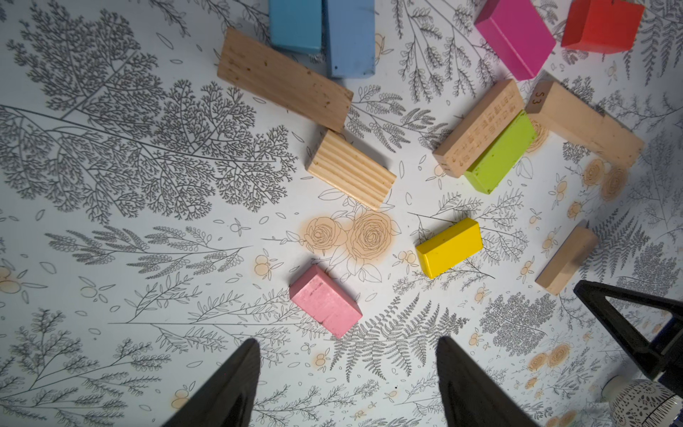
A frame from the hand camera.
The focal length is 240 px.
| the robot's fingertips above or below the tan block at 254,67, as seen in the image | below |
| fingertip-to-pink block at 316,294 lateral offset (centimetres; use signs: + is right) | -2.2 |
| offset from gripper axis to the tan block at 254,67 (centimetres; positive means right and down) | -5.0, -9.5 |
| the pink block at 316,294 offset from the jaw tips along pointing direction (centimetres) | 7.7 |
